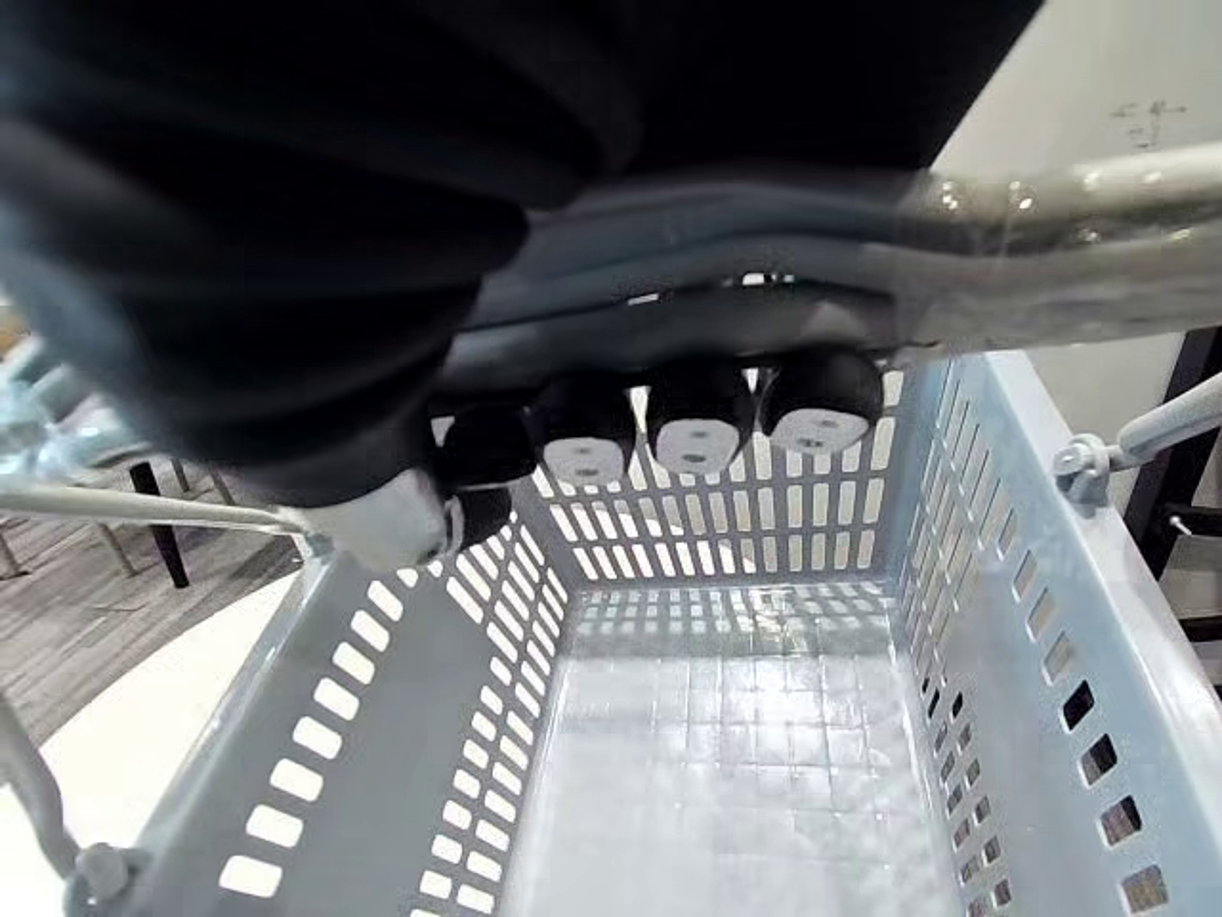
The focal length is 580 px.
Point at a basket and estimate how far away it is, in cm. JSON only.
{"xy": [871, 679], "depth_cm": 31.6}
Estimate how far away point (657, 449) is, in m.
0.089
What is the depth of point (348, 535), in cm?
8.5
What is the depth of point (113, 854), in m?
0.112
